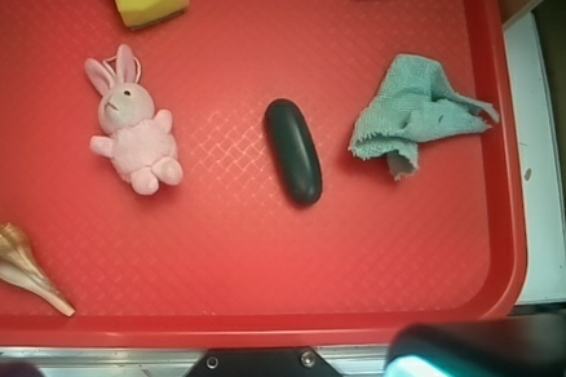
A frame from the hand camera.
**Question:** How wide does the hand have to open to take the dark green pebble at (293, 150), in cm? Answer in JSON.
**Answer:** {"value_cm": 2.4}

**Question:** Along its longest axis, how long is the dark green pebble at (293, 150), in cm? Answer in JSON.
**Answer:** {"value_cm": 7.0}

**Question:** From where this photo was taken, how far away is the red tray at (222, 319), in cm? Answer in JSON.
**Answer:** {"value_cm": 26.9}

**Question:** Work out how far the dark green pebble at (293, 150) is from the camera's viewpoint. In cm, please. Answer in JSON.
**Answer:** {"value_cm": 26.4}

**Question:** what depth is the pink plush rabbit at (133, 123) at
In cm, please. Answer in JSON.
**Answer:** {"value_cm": 25.2}

